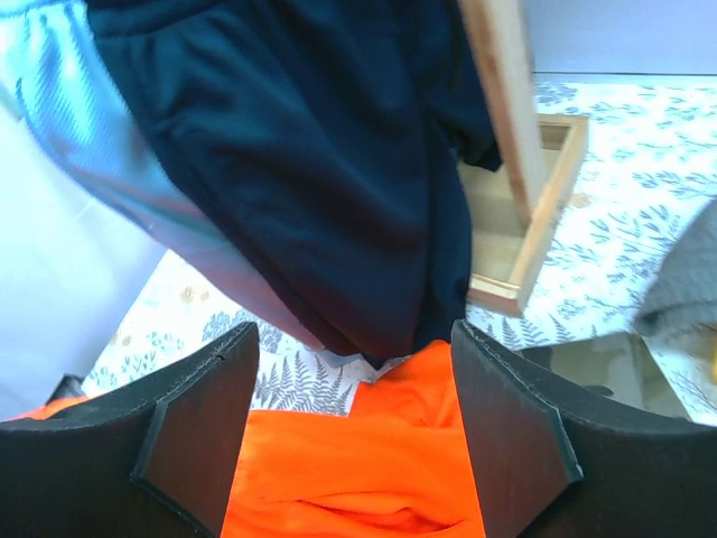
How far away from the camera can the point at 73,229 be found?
71.4 centimetres

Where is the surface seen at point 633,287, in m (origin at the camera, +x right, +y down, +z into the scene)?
(0.280, 0.014, 0.444)

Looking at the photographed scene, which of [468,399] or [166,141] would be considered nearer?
[468,399]

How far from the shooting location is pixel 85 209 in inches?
28.35

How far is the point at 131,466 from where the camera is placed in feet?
0.218

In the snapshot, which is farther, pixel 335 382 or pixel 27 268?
pixel 27 268

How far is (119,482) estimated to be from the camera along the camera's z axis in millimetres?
63

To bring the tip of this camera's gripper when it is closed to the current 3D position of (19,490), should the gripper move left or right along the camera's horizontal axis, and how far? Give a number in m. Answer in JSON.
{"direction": "left", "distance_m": 0.037}

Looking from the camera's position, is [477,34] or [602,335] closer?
[477,34]

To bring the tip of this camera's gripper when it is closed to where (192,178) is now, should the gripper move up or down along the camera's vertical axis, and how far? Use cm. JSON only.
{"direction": "up", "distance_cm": 6.4}

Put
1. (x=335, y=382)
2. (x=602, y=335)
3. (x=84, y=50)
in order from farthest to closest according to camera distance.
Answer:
(x=335, y=382), (x=602, y=335), (x=84, y=50)

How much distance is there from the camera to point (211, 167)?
8.12 inches

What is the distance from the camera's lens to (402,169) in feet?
1.175

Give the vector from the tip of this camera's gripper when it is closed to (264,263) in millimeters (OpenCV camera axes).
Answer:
(-54, -25, 110)

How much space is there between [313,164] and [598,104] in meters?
0.480

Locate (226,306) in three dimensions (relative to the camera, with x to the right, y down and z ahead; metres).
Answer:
(-0.205, 0.051, 0.683)

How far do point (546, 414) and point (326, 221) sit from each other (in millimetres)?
217

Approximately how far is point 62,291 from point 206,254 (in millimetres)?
548

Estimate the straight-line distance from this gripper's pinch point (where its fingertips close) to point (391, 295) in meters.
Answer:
0.222

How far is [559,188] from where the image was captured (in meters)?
0.471

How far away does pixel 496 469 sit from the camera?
10.0 cm

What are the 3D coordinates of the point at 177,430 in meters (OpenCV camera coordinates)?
(-0.034, 0.030, 0.083)

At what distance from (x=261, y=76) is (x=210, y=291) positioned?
0.560 m

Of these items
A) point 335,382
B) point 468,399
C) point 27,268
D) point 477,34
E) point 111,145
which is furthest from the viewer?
point 27,268

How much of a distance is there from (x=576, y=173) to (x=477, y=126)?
0.142m

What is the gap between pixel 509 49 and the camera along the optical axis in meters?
0.305

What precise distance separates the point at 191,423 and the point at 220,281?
11.29 inches
